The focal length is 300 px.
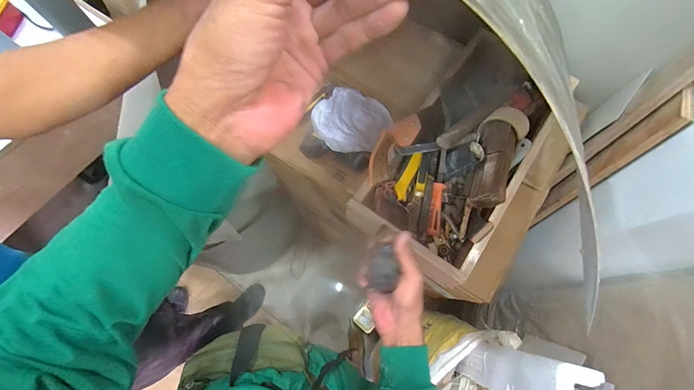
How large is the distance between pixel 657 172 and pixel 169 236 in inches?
26.13

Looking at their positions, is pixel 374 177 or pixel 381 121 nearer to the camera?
pixel 374 177

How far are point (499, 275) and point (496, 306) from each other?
1.133 ft

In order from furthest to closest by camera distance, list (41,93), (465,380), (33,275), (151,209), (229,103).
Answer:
(465,380) → (41,93) → (33,275) → (151,209) → (229,103)

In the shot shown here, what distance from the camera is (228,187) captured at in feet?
0.655

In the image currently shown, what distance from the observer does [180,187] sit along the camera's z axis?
185mm

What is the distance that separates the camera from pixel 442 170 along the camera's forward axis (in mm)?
602

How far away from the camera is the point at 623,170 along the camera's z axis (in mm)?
546

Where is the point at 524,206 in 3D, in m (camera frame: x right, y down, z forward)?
(0.400, 0.025, 0.669)

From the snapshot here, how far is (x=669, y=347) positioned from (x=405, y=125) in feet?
1.630

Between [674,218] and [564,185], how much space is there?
1.022 ft

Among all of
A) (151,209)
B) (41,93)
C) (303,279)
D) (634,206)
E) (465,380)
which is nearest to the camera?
(151,209)

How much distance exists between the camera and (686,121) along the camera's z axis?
1.513 ft

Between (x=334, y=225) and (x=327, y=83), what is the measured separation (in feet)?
1.616

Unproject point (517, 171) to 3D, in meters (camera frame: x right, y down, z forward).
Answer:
(0.333, -0.046, 0.579)

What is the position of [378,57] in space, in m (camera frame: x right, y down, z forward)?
(0.088, -0.381, 0.822)

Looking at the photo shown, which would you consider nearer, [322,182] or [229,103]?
[229,103]

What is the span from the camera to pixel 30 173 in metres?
0.862

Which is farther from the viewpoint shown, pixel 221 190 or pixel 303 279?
pixel 303 279

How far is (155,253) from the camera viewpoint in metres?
0.216

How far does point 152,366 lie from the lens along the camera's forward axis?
0.704 meters

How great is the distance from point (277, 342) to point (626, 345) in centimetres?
53.6

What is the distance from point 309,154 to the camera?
69.7 centimetres
